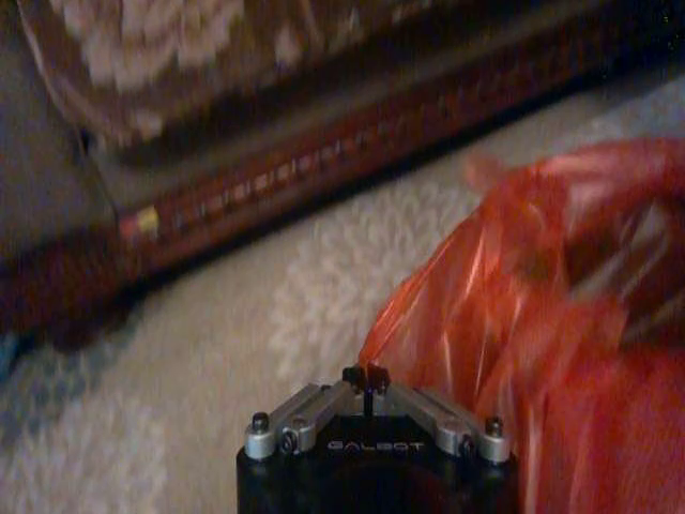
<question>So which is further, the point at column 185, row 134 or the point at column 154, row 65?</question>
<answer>point at column 185, row 134</answer>
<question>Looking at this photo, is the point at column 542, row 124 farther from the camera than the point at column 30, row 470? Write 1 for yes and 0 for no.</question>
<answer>1</answer>
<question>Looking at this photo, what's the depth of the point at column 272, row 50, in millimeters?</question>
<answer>445</answer>
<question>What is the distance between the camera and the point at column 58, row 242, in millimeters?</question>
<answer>527</answer>
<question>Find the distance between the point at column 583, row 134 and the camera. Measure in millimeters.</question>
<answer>729</answer>
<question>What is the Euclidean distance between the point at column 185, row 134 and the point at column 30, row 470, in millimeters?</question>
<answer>420</answer>
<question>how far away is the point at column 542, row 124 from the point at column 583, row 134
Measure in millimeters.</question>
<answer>85</answer>
